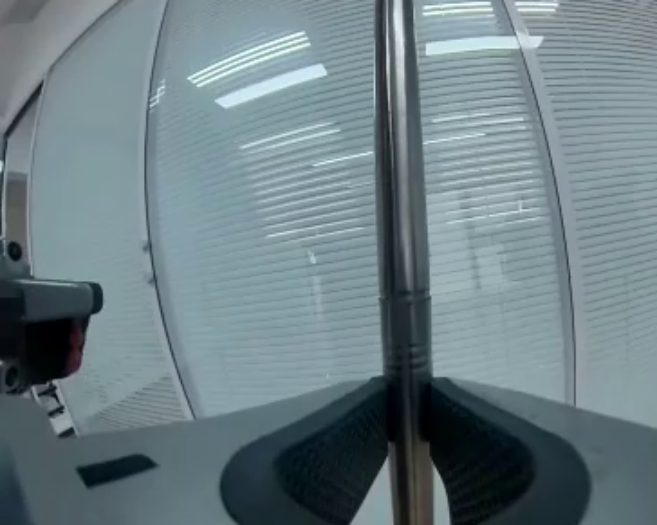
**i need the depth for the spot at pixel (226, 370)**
75.1 centimetres

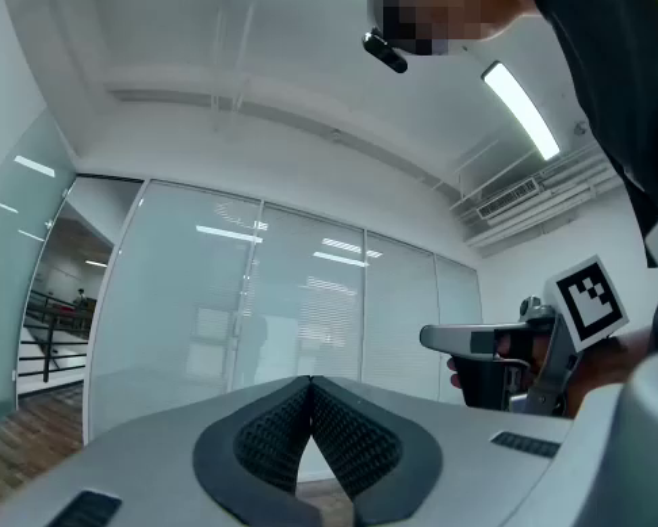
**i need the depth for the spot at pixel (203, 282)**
135.9 centimetres

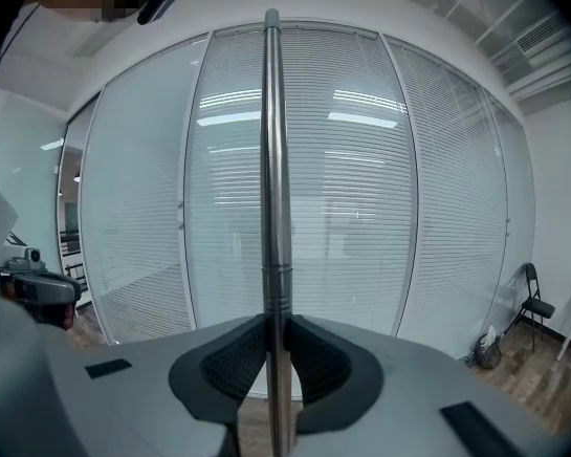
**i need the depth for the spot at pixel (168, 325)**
67.8 centimetres

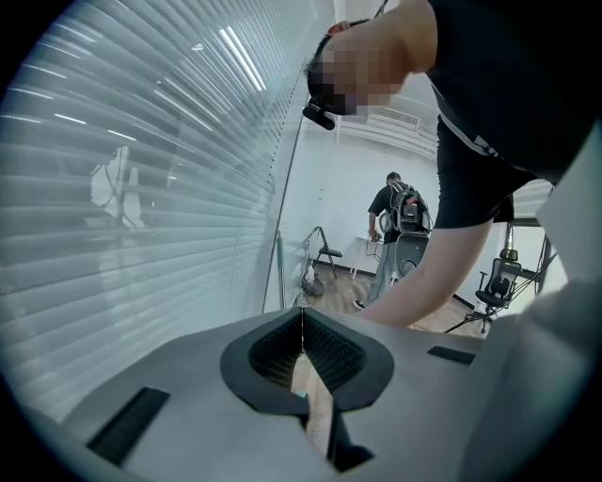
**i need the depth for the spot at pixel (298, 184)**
66.5 centimetres

